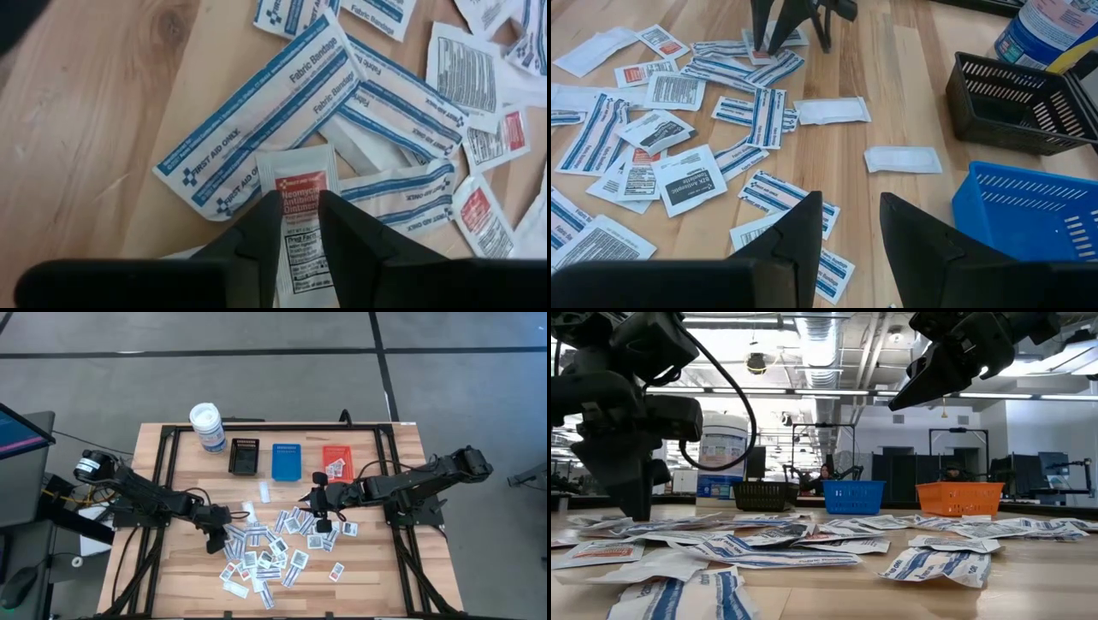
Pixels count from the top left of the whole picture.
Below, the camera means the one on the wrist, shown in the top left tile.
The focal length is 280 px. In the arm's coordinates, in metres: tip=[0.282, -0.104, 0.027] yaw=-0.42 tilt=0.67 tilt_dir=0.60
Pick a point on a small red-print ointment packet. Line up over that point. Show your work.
Small red-print ointment packet: at (298, 213)
Where the gripper would land: (301, 205)
Offset right in the picture ≈ -0.001 m
Offset up in the picture ≈ -0.003 m
Picture right, in the arm's axes = (cos(yaw), sin(yaw)) = (cos(-0.42), sin(-0.42)) = (0.913, -0.408)
Picture up, in the arm's axes = (-sin(yaw), cos(yaw)) = (0.408, 0.913)
Move = offset right * picture right + offset up * picture up = -0.001 * (0.913, -0.408) + (-0.003) * (0.408, 0.913) = (-0.002, -0.002) m
Goal = tip + move = (0.282, -0.104) + (-0.002, -0.002) = (0.280, -0.106) m
Length of the move = sqrt((-0.002)^2 + (-0.002)^2) = 0.003 m
Already lined up (within 0.02 m)? 0.003 < 0.02, so yes
